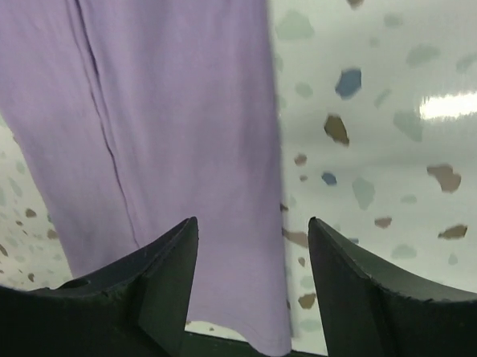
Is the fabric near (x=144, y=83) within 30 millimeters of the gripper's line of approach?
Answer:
no
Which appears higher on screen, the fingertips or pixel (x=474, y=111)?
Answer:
In the shot, pixel (x=474, y=111) appears higher than the fingertips.
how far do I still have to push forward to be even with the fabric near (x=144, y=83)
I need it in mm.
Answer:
Estimated 100 millimeters.
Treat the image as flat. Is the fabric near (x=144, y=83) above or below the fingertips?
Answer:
In the image, the fabric near (x=144, y=83) is above the fingertips.
